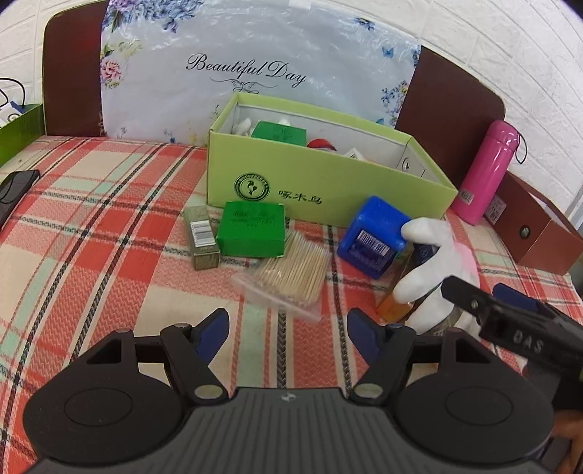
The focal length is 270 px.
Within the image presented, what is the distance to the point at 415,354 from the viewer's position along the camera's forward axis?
3.46 inches

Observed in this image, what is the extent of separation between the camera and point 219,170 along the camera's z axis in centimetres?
25.2

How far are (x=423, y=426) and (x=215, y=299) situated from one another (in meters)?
0.187

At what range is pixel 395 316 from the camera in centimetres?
22.5

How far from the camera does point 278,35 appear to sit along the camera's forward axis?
285 millimetres

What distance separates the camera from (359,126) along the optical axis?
0.366 metres

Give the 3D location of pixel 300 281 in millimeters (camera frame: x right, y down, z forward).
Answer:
(11, 29, 227)

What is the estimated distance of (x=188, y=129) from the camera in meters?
0.380

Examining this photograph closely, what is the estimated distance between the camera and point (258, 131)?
0.295 m

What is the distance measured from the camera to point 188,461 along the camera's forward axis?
0.037 metres

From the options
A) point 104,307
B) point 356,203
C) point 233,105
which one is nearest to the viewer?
point 104,307

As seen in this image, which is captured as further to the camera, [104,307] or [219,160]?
[219,160]

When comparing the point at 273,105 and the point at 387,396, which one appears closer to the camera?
the point at 387,396

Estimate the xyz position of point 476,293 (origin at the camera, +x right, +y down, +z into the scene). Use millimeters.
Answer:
(127, 31, 148)

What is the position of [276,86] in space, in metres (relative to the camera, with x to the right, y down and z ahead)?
(-0.015, -0.228, 0.338)

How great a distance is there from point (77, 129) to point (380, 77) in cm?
52.5

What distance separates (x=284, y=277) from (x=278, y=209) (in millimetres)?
75

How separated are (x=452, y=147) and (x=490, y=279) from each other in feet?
0.777

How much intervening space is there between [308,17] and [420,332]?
396 mm

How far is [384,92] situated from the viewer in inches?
13.29

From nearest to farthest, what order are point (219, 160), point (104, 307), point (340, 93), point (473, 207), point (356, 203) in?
1. point (104, 307)
2. point (219, 160)
3. point (356, 203)
4. point (340, 93)
5. point (473, 207)

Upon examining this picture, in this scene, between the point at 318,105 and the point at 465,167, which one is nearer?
the point at 318,105

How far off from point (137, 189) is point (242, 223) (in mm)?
146
